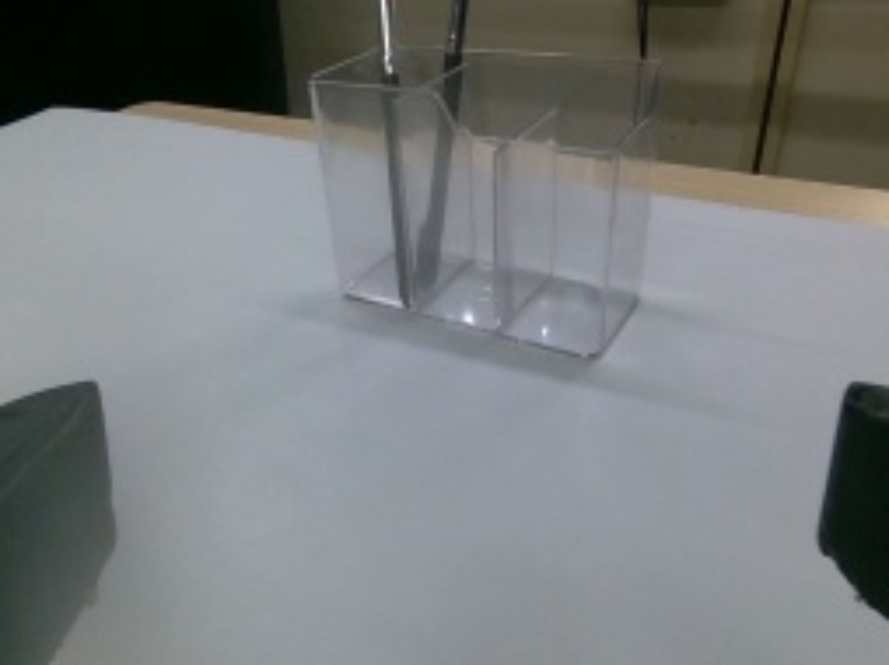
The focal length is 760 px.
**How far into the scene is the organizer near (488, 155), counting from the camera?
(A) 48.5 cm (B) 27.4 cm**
B

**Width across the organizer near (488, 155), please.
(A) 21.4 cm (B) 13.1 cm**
B

